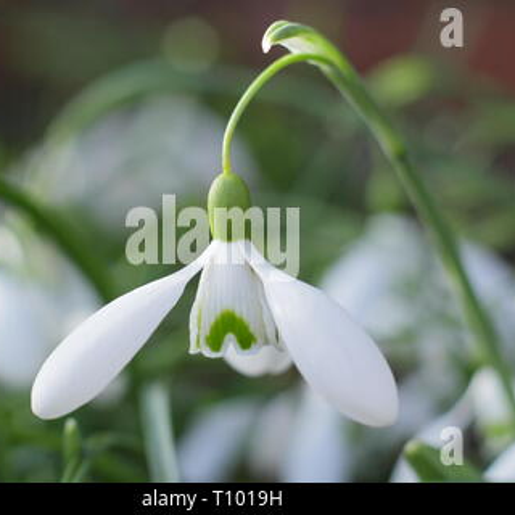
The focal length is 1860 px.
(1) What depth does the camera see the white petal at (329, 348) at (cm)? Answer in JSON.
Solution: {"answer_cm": 21}
